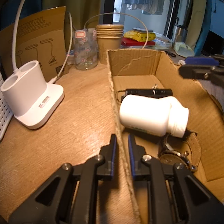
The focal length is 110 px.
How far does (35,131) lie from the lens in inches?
5.37

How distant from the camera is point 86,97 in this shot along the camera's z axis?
18.7 cm

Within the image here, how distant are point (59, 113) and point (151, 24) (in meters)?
2.515

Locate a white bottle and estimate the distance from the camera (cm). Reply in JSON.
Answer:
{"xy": [149, 114], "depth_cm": 10.3}

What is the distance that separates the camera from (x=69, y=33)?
26.7 cm

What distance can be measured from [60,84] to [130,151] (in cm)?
20.6

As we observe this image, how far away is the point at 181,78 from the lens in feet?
0.482

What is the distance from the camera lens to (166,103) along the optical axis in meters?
0.102

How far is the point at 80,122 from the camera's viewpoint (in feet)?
0.499

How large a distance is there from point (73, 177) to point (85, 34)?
0.797 ft

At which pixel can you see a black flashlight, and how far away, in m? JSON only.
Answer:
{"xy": [149, 92], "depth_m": 0.169}

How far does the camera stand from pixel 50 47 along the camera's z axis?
0.558 ft

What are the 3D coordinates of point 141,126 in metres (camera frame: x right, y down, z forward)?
(0.032, 0.016, 0.111)

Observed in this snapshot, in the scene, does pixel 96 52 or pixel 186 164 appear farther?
pixel 96 52

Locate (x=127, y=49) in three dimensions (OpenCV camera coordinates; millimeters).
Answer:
(29, -124, 184)

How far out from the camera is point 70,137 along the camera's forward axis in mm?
136

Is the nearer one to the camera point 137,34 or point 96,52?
point 96,52

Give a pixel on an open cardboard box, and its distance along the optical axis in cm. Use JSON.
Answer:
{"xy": [199, 107], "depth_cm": 11.3}

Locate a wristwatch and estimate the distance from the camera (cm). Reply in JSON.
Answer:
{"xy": [177, 155], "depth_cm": 8.3}

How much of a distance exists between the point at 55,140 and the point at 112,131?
83 mm

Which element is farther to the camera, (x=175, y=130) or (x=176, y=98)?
(x=176, y=98)
